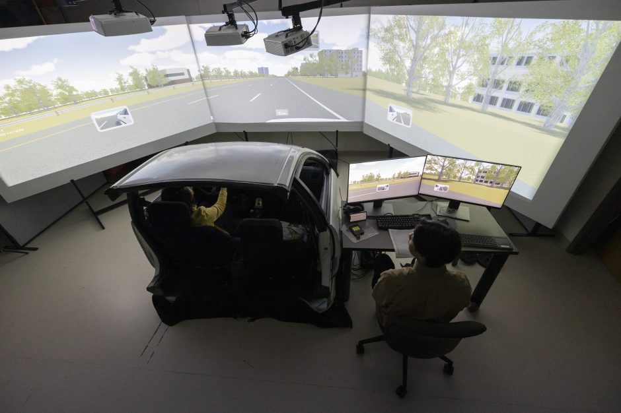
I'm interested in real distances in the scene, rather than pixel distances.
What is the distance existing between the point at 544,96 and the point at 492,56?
22.3 inches

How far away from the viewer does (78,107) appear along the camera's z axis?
286cm

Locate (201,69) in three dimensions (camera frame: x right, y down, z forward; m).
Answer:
(-1.66, -2.09, 3.75)

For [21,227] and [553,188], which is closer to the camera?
[553,188]

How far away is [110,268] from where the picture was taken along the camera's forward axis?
259 cm

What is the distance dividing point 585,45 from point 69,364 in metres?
4.33

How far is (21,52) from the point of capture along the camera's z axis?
7.91ft

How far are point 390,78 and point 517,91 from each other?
1.44 metres

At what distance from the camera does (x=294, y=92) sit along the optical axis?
3.80 meters

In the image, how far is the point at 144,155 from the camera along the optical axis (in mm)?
3512

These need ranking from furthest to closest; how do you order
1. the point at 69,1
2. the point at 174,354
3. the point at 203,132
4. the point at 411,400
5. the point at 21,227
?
the point at 203,132, the point at 21,227, the point at 69,1, the point at 174,354, the point at 411,400

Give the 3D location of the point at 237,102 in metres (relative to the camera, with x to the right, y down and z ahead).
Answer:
(-1.18, -1.68, 3.97)

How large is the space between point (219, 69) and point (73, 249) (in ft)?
9.96

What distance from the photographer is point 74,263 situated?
8.82ft

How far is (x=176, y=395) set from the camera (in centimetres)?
164

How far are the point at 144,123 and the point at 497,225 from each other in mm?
4224

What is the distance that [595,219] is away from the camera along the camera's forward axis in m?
2.22

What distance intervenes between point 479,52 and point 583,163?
126cm

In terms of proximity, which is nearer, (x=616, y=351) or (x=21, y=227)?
(x=616, y=351)

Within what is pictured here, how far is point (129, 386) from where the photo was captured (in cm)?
169

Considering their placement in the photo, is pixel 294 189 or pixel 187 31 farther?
pixel 187 31

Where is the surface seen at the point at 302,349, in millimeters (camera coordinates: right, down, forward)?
(-62, 1073, 1841)

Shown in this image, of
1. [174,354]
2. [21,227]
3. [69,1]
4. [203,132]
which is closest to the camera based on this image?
[174,354]
